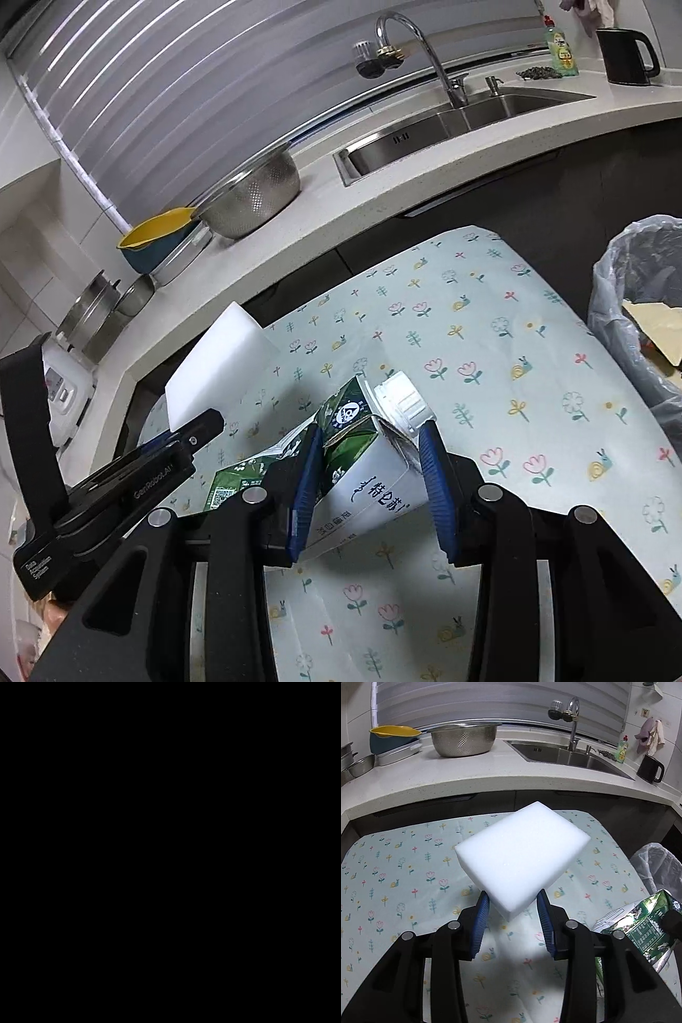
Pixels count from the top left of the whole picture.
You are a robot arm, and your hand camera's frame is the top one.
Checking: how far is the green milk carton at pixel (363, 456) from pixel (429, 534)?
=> roughly 12.6 cm
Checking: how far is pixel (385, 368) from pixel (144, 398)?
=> roughly 56.9 cm
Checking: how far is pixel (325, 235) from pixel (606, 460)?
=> roughly 42.9 cm
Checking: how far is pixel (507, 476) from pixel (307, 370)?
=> roughly 23.8 cm
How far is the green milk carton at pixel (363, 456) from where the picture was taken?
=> roughly 10.3 cm
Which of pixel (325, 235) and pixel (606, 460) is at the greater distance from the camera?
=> pixel (325, 235)
